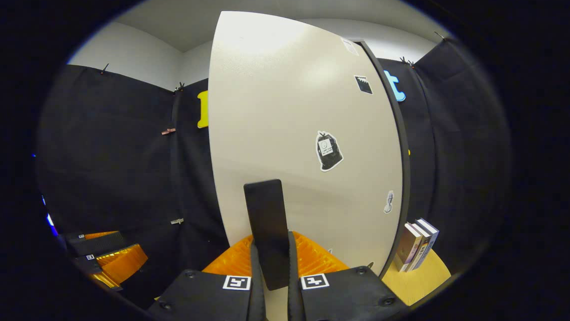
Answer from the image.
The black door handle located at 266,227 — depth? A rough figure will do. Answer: Its depth is about 12 centimeters.
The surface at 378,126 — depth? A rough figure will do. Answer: Its depth is about 24 centimeters.
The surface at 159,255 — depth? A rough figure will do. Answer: Its depth is about 70 centimeters.
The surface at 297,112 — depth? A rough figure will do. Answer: Its depth is about 17 centimeters.
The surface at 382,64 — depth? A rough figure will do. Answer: Its depth is about 72 centimeters.
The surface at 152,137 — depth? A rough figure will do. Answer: Its depth is about 81 centimeters.
